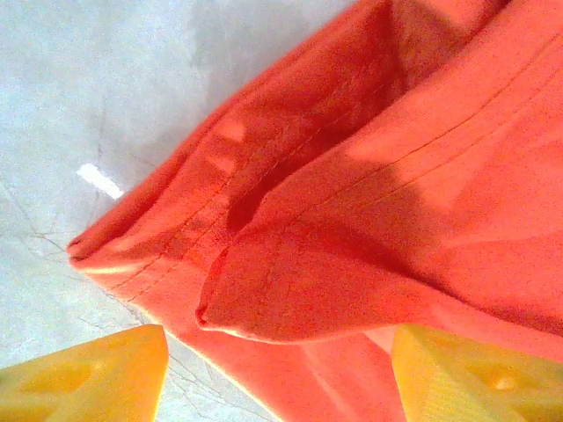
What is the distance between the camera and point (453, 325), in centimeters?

10.5 centimeters

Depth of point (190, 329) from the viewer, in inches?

4.5 inches

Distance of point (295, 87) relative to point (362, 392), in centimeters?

11.4 centimeters

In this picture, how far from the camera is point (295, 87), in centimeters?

8.1 centimeters

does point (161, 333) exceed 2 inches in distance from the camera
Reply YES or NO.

YES

